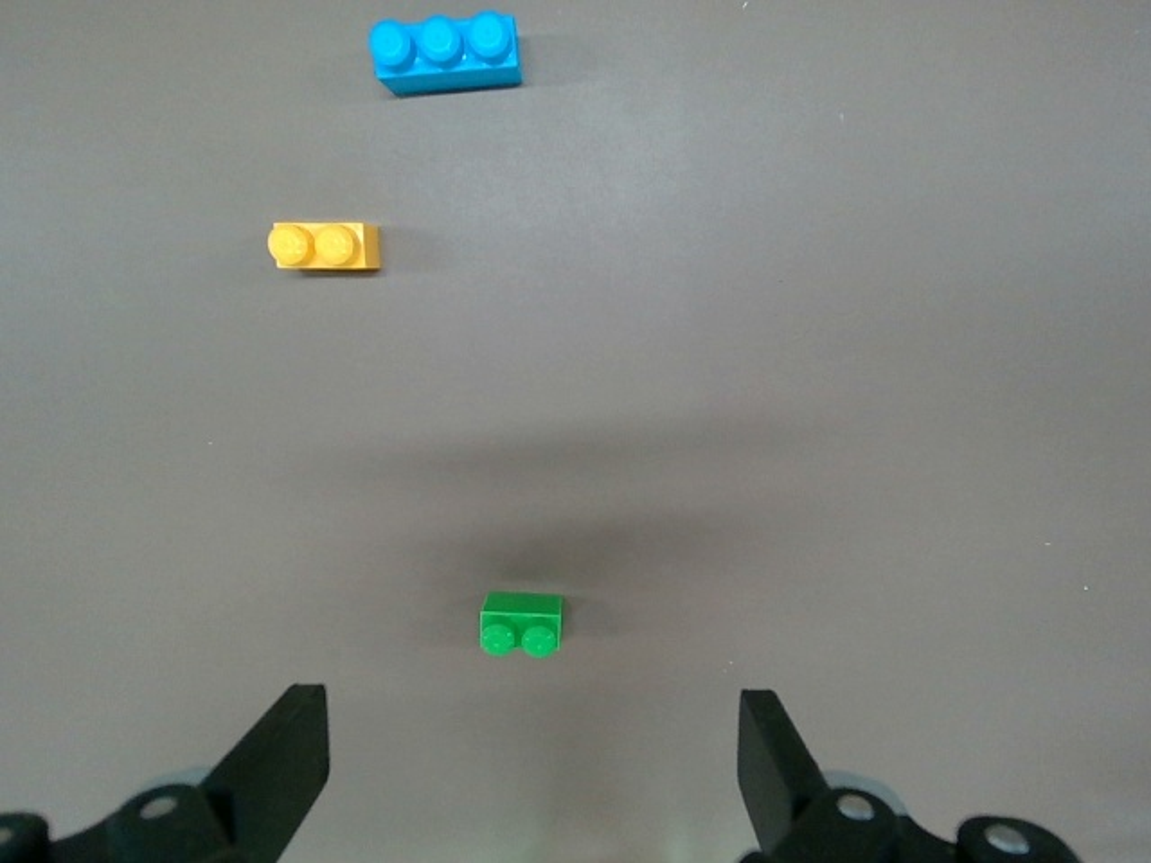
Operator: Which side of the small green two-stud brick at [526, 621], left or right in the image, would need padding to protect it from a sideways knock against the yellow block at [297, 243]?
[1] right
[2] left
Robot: 2
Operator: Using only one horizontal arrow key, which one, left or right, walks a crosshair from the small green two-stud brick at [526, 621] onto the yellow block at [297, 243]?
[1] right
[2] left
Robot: 2
